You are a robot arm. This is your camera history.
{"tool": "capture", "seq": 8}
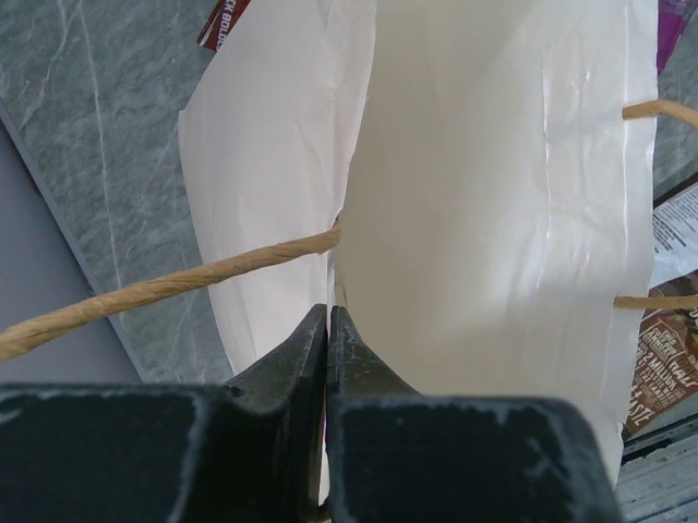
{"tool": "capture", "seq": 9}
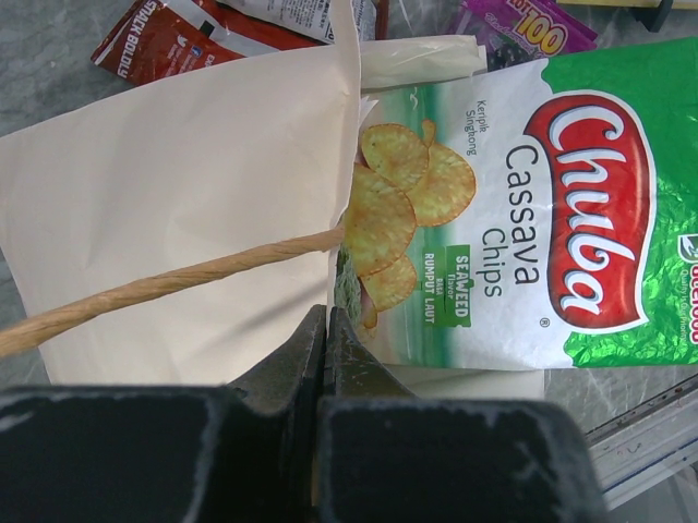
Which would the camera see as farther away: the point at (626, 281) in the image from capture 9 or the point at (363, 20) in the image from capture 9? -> point at (363, 20) in the image from capture 9
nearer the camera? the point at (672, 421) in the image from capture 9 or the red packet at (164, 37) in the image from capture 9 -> red packet at (164, 37) in the image from capture 9
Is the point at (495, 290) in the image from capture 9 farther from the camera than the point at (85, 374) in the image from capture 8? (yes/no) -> No
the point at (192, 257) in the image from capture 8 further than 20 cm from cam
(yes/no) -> Yes
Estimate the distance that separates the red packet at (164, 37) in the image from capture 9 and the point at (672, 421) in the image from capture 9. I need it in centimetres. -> 69.8
